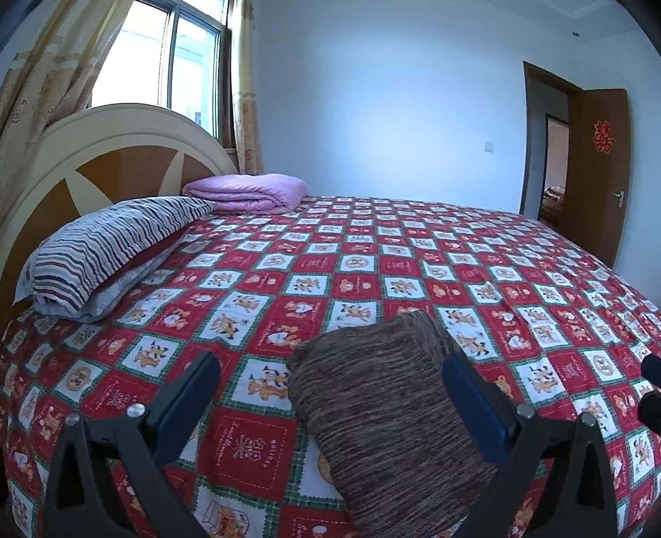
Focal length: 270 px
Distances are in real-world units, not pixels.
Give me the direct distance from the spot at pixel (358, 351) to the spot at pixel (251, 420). 0.130 m.
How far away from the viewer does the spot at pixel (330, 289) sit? 0.452 m.
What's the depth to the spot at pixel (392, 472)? 0.154 m.
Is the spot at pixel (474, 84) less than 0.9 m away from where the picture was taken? No.
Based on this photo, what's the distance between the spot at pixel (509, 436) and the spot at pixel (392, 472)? 0.145 m.
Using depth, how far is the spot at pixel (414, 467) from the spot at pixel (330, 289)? 0.324 m.
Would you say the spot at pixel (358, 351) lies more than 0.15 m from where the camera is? Yes.
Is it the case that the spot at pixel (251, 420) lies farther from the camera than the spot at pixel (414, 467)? Yes.
